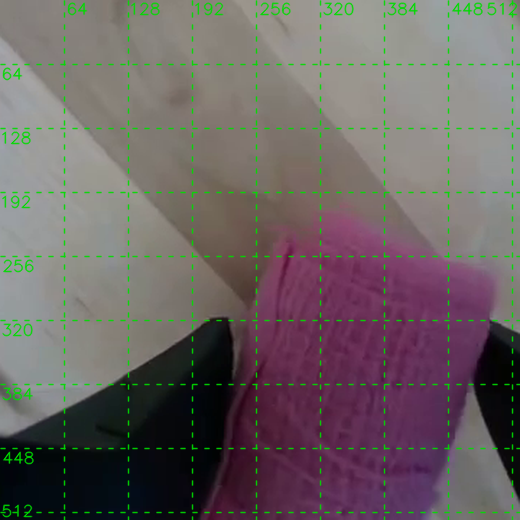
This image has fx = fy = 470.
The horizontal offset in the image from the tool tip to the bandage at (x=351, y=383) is 0.4 cm left.
